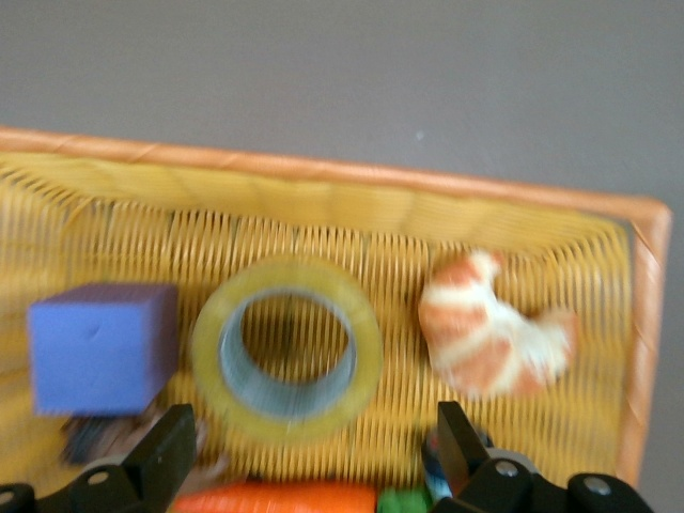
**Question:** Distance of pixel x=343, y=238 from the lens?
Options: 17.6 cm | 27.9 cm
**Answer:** 27.9 cm

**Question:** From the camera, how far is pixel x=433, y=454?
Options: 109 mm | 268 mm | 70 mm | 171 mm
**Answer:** 268 mm

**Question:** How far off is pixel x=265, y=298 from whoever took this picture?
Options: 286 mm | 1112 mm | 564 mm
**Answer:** 286 mm

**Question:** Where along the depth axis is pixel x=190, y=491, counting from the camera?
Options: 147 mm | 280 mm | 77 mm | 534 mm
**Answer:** 280 mm

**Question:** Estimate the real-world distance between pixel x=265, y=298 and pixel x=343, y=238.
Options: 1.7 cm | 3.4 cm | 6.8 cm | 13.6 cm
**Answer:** 6.8 cm

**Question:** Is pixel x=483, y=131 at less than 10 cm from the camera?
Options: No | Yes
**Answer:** No

